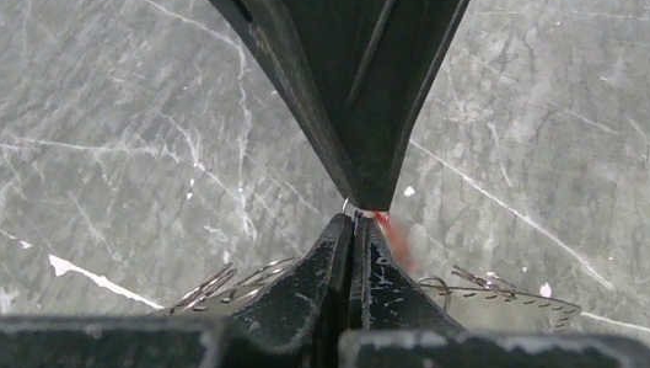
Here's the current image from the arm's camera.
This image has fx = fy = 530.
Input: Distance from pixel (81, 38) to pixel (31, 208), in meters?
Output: 0.168
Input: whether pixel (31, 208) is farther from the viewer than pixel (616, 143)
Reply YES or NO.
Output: YES
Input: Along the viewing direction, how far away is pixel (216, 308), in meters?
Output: 0.313
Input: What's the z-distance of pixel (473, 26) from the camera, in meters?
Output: 0.364
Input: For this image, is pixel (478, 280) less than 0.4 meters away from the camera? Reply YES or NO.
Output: YES
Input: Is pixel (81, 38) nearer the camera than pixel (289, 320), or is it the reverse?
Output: pixel (289, 320)
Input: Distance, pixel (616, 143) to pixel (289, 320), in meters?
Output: 0.276
